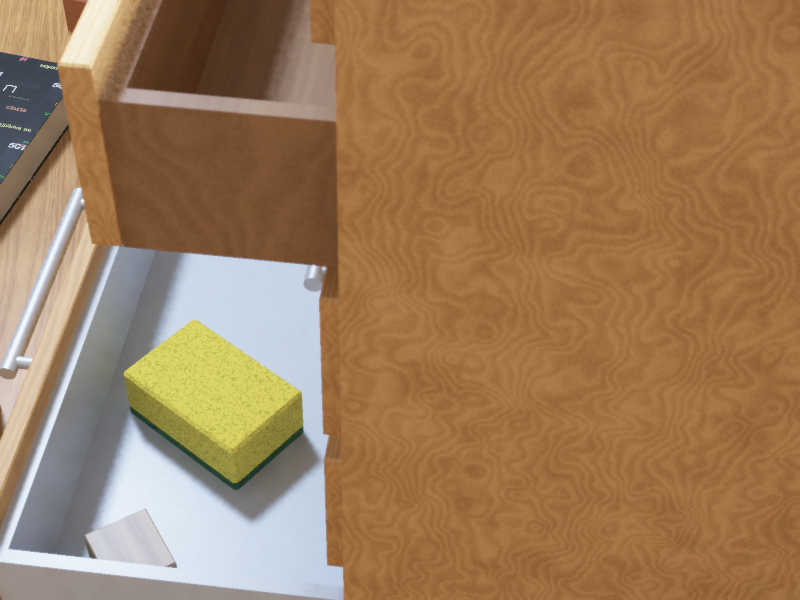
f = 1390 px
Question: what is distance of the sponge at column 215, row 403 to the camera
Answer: Roughly 84.6 centimeters.

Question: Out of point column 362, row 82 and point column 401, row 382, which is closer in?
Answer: Point column 362, row 82.

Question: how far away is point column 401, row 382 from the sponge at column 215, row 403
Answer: Roughly 31.8 centimeters.

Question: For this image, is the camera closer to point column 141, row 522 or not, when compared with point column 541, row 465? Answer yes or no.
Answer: No.

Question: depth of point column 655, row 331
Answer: Roughly 51.3 centimeters.

